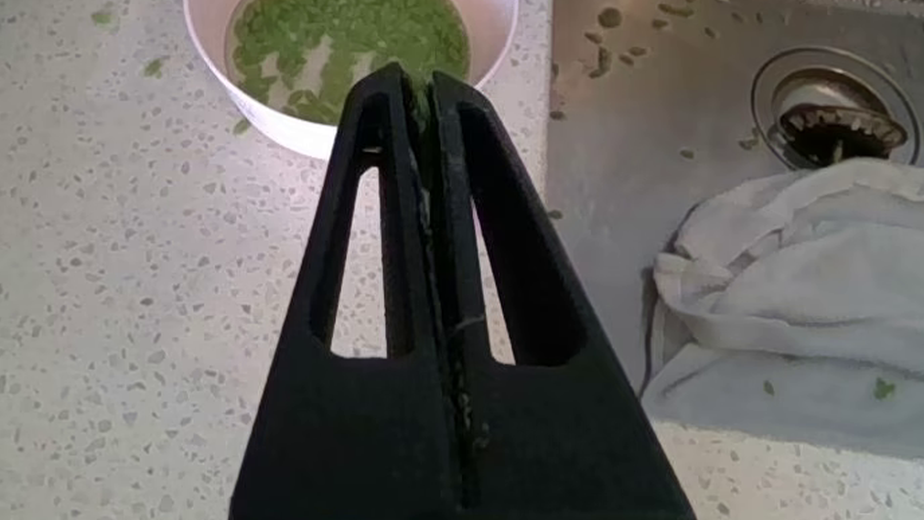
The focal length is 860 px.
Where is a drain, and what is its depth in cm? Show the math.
Location: (832, 110)
Endpoints: (752, 111), (908, 103)
Size in pixels = √((908 − 752)² + (111 − 103)²) = 156 px
Real size ≈ 11.6 cm
Distance from the camera = focal length × real size / size in pixels = 860 × 11.6 / 156 = 63.9 cm
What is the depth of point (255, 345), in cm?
29.9
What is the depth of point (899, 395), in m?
0.514
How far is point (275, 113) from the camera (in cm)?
29.8
